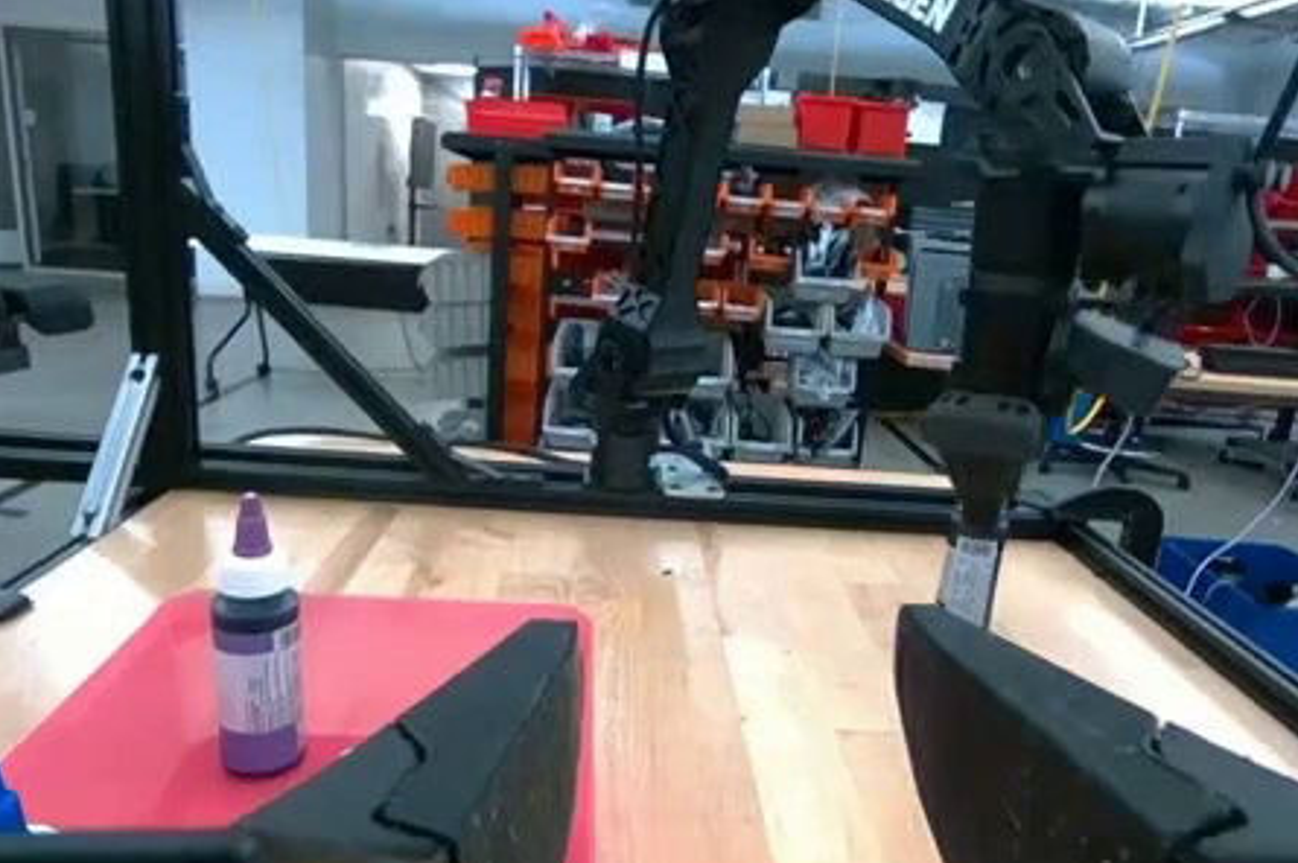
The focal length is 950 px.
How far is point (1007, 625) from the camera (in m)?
0.616
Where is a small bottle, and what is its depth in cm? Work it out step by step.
Location: (255, 604)
Edges: (215, 635), (299, 632)
Size in the image = √((299 - 215)² + (635 - 632)²) = 84 px
Actual size ≈ 3.2 cm
Distance from the camera = focal length · actual size / size in the image = 950 · 3.2 / 84 = 36.2 cm
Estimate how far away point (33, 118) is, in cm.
384.9
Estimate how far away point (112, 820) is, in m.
0.358
